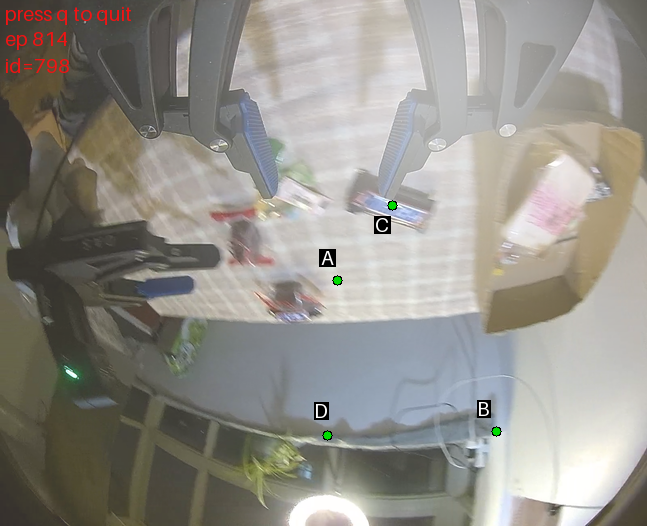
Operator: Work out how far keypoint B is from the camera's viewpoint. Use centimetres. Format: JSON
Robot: {"result_cm": 43.4}
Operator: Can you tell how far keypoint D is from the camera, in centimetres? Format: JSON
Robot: {"result_cm": 59.1}
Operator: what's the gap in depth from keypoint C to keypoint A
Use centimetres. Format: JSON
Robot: {"result_cm": 11.3}
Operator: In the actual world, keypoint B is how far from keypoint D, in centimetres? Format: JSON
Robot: {"result_cm": 48.9}
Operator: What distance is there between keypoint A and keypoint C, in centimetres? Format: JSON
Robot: {"result_cm": 14.0}
